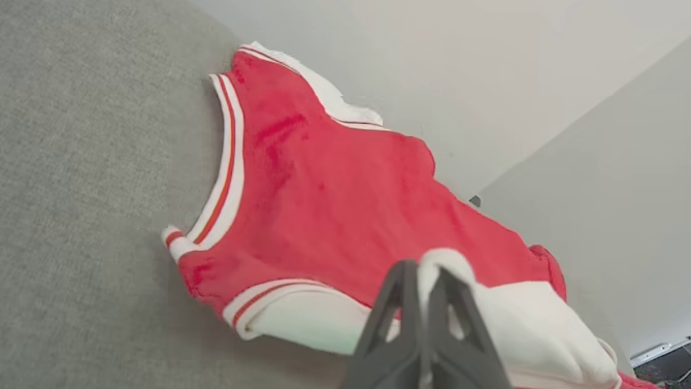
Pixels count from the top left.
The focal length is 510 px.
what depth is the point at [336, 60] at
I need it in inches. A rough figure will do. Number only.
26
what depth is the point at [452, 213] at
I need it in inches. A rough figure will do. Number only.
18
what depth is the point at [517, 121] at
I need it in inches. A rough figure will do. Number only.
29
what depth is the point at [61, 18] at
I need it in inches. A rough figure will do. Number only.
12
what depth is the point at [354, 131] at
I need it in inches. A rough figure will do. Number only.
16
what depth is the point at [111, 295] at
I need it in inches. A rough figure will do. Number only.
9
